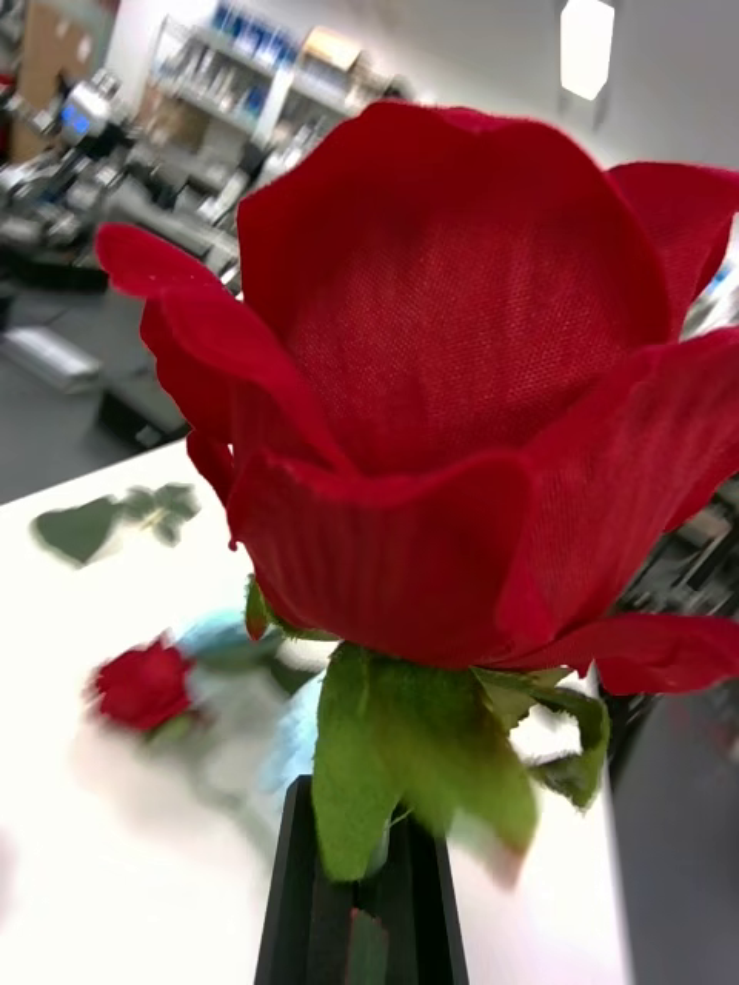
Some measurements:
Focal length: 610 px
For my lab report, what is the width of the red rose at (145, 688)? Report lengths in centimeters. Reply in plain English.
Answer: Something like 6.6 centimeters.
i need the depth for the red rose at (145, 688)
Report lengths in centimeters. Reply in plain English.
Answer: Roughly 44.7 centimeters from the viewpoint.
